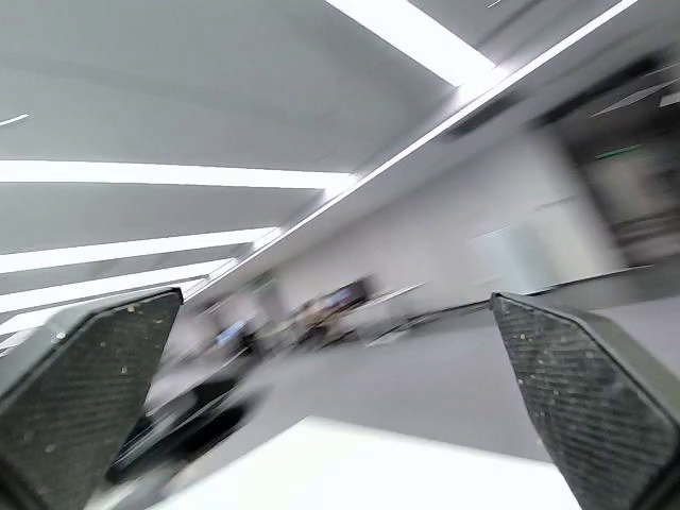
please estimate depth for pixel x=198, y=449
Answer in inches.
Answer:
The depth is 7.9in.
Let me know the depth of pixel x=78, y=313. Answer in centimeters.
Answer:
About 6.9cm.
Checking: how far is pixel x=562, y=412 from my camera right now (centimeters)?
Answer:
Roughly 7.2cm from the viewpoint.
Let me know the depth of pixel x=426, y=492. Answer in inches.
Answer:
Pixel x=426, y=492 sits about 17.2in away.
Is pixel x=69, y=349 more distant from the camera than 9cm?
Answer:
no
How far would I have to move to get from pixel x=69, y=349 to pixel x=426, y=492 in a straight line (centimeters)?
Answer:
I get 49.8cm.
